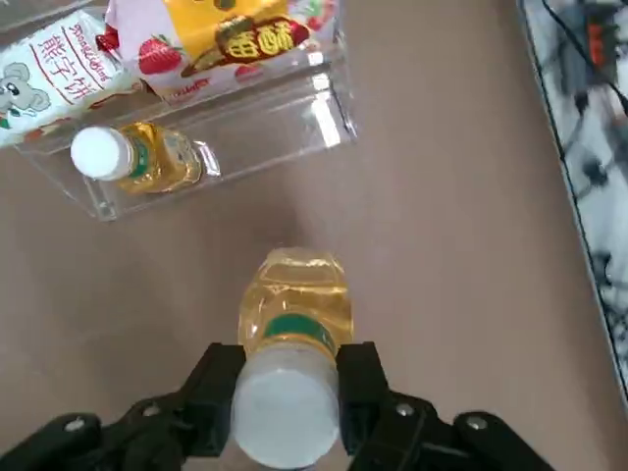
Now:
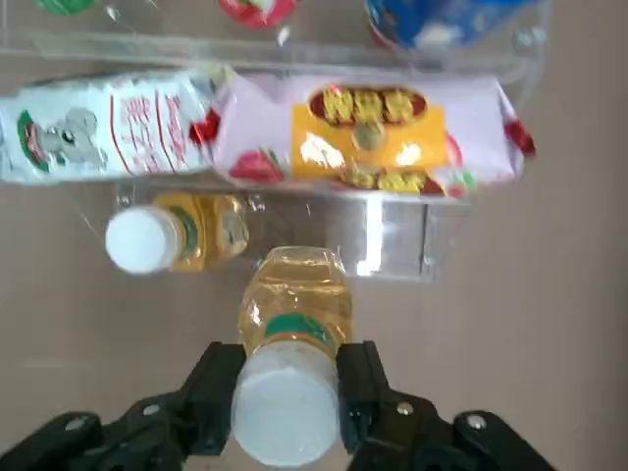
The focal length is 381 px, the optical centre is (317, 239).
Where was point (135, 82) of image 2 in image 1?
[44, 28]
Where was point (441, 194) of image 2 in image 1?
[307, 34]
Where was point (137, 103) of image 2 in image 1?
[52, 42]
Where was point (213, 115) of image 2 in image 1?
[111, 29]
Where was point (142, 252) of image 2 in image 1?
[102, 158]
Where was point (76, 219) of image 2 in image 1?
[57, 207]
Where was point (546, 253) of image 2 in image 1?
[442, 82]
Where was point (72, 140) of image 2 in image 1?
[15, 90]
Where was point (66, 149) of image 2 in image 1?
[14, 101]
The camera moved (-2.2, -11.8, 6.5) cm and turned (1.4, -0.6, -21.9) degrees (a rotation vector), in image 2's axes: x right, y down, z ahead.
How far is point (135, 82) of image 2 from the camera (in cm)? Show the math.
In image 1: (44, 28)
Lens distortion: small
Corrected for the turn = (44, 28) rotated by (-1.4, 0.6, 21.9) degrees = (148, -42)
Disparity in y = -42 − 82 = -124 px
Pixels from centre = -42 − 239 = -281 px
Depth = (focal length × move down − pixels from centre × move ahead) / disparity = (381 × (-11.8) − (-281) × 6.5) / (-124) = (-4495.8 − (-1826.5)) / (-124) = -2669.3 / (-124) = 21.5 cm
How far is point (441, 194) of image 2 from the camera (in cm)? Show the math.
In image 1: (307, 34)
Lens distortion: small
Corrected for the turn = (307, 34) rotated by (-1.4, 0.6, 21.9) degrees = (386, 57)
Disparity in y = 57 − 194 = -137 px
Pixels from centre = 57 − 239 = -182 px
Depth = (focal length × move down − pixels from centre × move ahead) / disparity = (381 × (-11.8) − (-182) × 6.5) / (-137) = (-4495.8 − (-1183)) / (-137) = -3312.8 / (-137) = 24.2 cm
